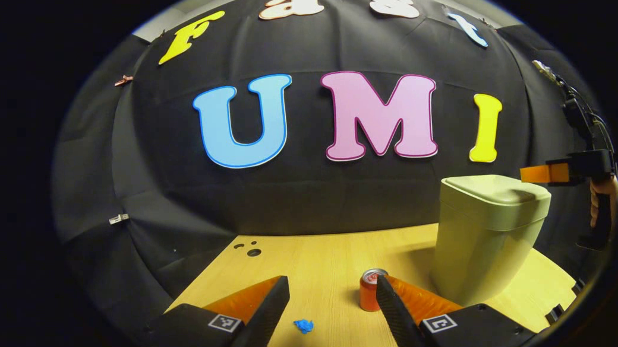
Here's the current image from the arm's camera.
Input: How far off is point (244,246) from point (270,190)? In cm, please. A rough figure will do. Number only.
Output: 28
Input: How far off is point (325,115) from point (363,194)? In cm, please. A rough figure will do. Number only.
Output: 31
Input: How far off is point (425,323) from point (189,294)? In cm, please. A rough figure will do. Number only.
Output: 58
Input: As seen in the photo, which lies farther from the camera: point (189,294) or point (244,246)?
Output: point (244,246)
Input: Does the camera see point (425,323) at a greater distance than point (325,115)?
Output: No.
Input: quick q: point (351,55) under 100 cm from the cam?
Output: Yes.
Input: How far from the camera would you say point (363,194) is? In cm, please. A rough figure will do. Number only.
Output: 59
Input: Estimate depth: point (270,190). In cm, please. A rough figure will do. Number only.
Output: 61
